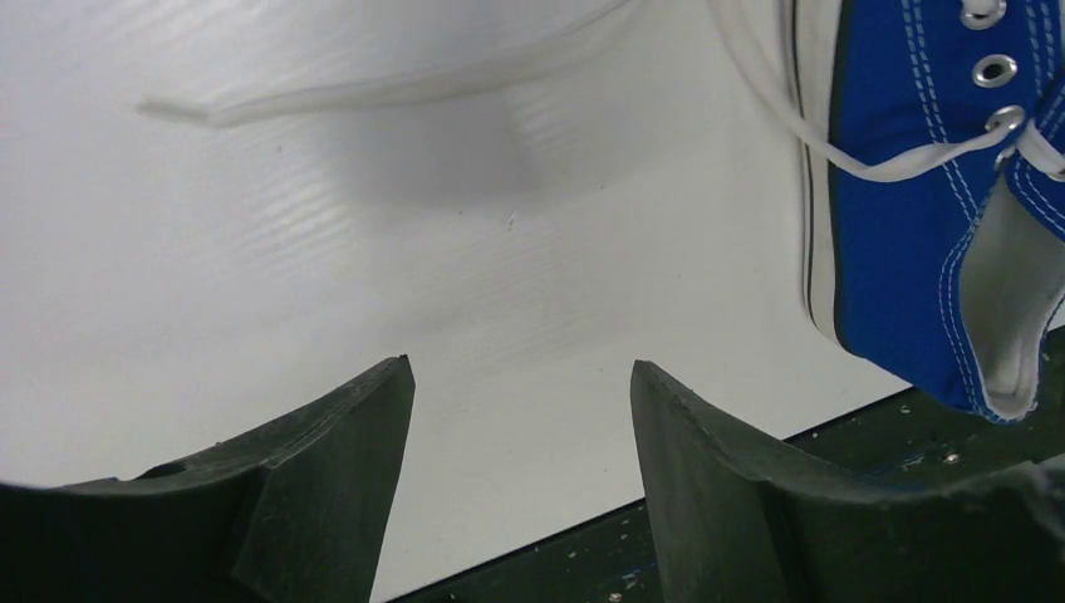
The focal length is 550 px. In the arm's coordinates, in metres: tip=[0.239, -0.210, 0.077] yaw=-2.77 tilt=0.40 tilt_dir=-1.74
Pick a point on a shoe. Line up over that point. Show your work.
Shoe: pixel (918, 74)
Where the gripper would land: (491, 258)
Gap right in the picture ≈ 0.127 m
Gap up in the picture ≈ 0.066 m
Picture right, in the arm's axes = (cos(yaw), sin(yaw)) = (cos(-2.77), sin(-2.77)) = (-0.932, -0.363)
Picture up, in the arm's axes = (-sin(yaw), cos(yaw)) = (0.363, -0.932)
Move = gap right * picture right + gap up * picture up = 0.127 * (-0.932, -0.363) + 0.066 * (0.363, -0.932) = (-0.094, -0.108) m
Target = tip + move = (0.239, -0.210) + (-0.094, -0.108) = (0.145, -0.318) m
Distance to move = sqrt((-0.094)^2 + (-0.108)^2) = 0.143 m
Lined up before the move (within 0.02 m)? 0.143 >= 0.02, so no
